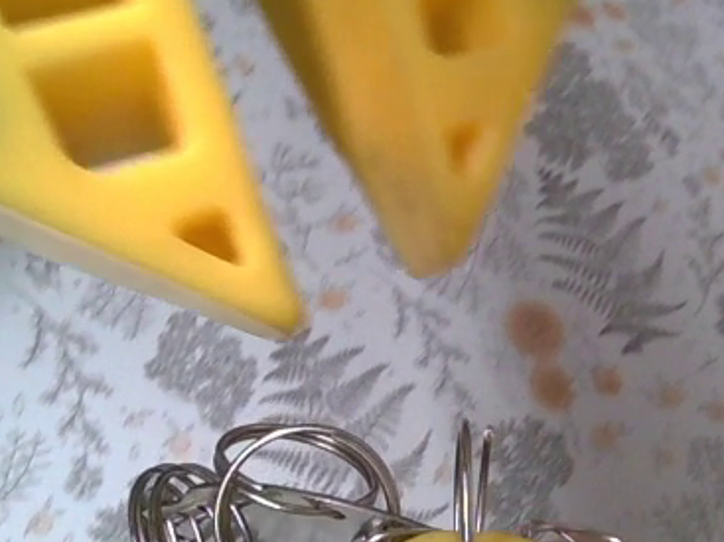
Q: distance camera the spot at pixel [127, 304]
A: 45.5 centimeters
Q: Which one is closer to the lens, the spot at pixel [411, 75] or the spot at pixel [511, 357], in this image?
A: the spot at pixel [411, 75]
Q: Which is nearer to us in this shot, the spot at pixel [60, 162] or the spot at pixel [212, 401]?
A: the spot at pixel [60, 162]
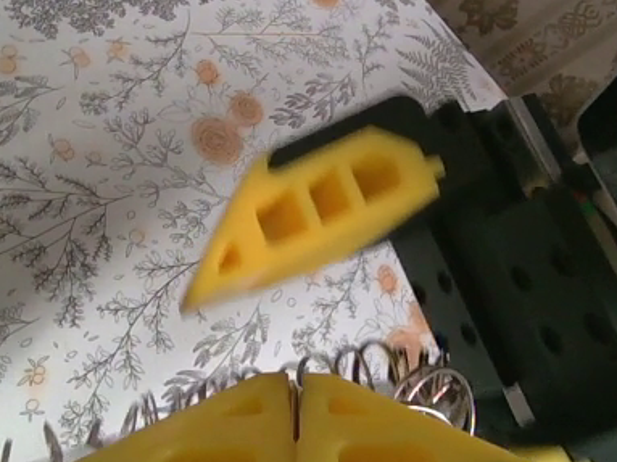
Q: distance camera the spot at pixel [171, 150]
A: 40.8 centimeters
Q: Which one is closer to the lens, the spot at pixel [511, 108] or the spot at pixel [437, 79], in this image?
A: the spot at pixel [511, 108]
Q: Which is nearer to us in this shot, the spot at pixel [218, 237] or the spot at pixel [91, 288]?
A: the spot at pixel [218, 237]
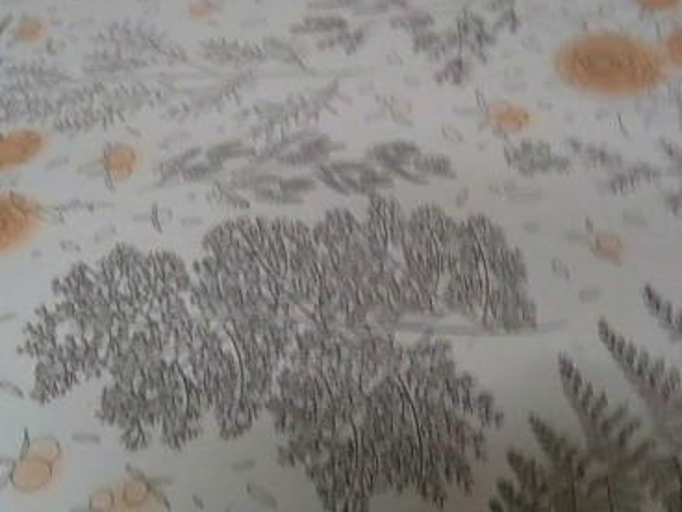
Q: distance camera the spot at pixel [555, 264]
A: 22.7 centimeters
Q: Which one is closer to the lens, the spot at pixel [134, 399] or the spot at pixel [249, 28], in this image?
A: the spot at pixel [134, 399]
Q: Which is nearer to us in this shot, the spot at pixel [8, 414] or the spot at pixel [631, 153]?
A: the spot at pixel [8, 414]
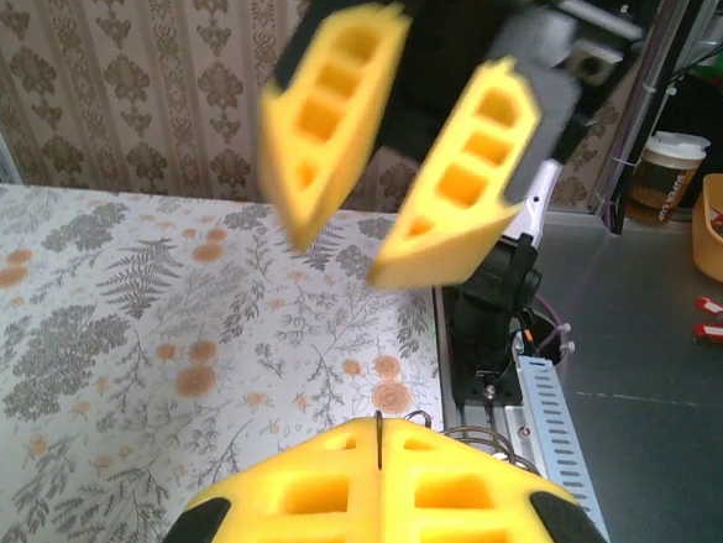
Q: distance camera the spot at pixel [21, 204]
A: 72.7 centimeters
Q: Which one is closer to the lens, the spot at pixel [721, 66] or the spot at pixel [59, 356], in this image?
A: the spot at pixel [59, 356]
Q: Which is nearer to us in this shot, the spot at pixel [257, 136] or the spot at pixel [97, 285]?
A: the spot at pixel [97, 285]
